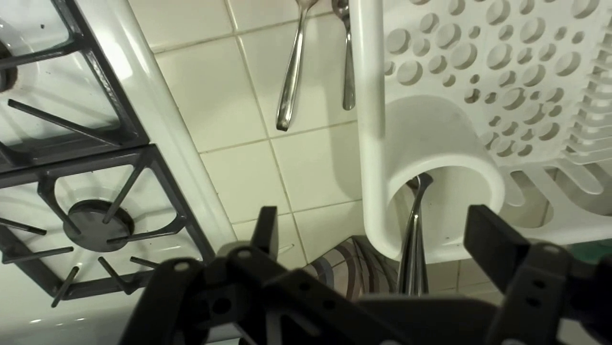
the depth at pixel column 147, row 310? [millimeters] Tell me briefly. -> 89 millimeters from the camera.
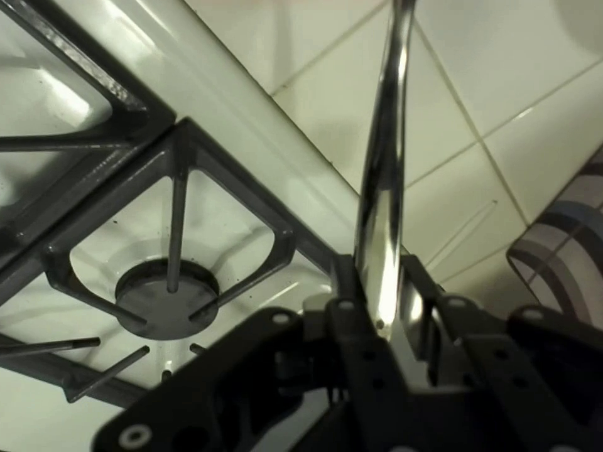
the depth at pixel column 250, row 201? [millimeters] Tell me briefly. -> 305 millimeters from the camera.
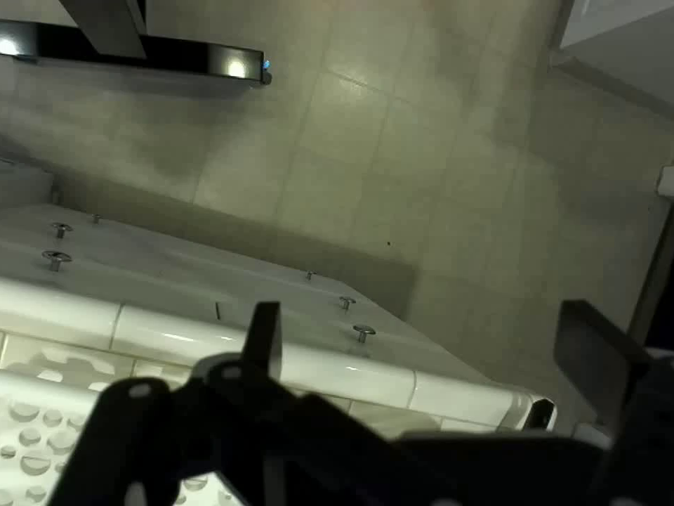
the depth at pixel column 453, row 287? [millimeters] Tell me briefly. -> 1624 millimeters from the camera.
